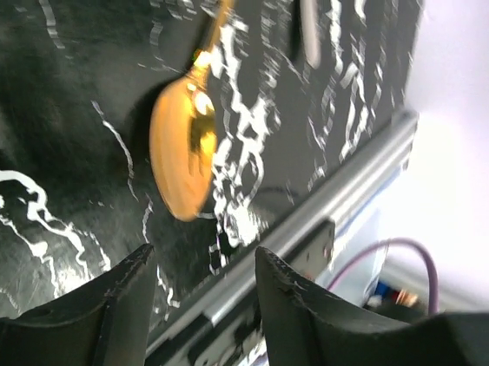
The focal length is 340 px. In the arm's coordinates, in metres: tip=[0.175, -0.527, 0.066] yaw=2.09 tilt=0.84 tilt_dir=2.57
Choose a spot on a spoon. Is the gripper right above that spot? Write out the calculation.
Spoon: at (182, 136)
Where the gripper would land: (141, 213)
Error right in the picture ≈ 0.011 m
Error up in the picture ≈ 0.046 m
Picture right, in the arm's axes = (cos(yaw), sin(yaw)) = (cos(2.09), sin(2.09)) = (-0.496, 0.868)
Picture up, in the arm's axes = (-sin(yaw), cos(yaw)) = (-0.868, -0.496)
Move = error right · picture right + error up · picture up = 0.011 · (-0.496, 0.868) + 0.046 · (-0.868, -0.496) = (-0.045, -0.013) m
Goal = tip + move = (0.175, -0.527) + (-0.045, -0.013) = (0.130, -0.540) m
Length of the move = √((-0.045)² + (-0.013)²) = 0.047 m
Lined up (within 0.02 m)? 0.047 ≥ 0.02, so no
